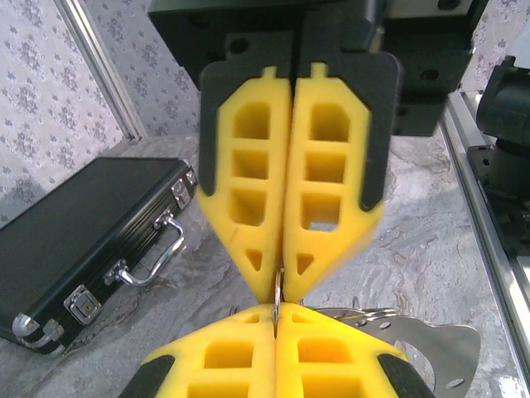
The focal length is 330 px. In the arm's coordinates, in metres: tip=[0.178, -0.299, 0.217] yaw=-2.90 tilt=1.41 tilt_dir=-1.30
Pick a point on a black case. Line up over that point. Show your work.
Black case: at (65, 249)
Spot straight below the gripper: (273, 321)
Gap right in the picture ≈ -0.274 m
Gap up in the picture ≈ 0.217 m
Picture right, in the arm's axes = (cos(yaw), sin(yaw)) = (cos(-2.90), sin(-2.90)) = (-0.971, -0.239)
Picture up, in the arm's axes = (-sin(yaw), cos(yaw)) = (0.239, -0.971)
Move = gap right * picture right + gap up * picture up = -0.274 * (-0.971, -0.239) + 0.217 * (0.239, -0.971) = (0.318, -0.145) m
Target = tip + move = (0.178, -0.299) + (0.318, -0.145) = (0.496, -0.444) m
Distance to move = sqrt(0.318^2 + (-0.145)^2) = 0.349 m
Lined up to begin with (within 0.02 m)? 0.349 >= 0.02, so no
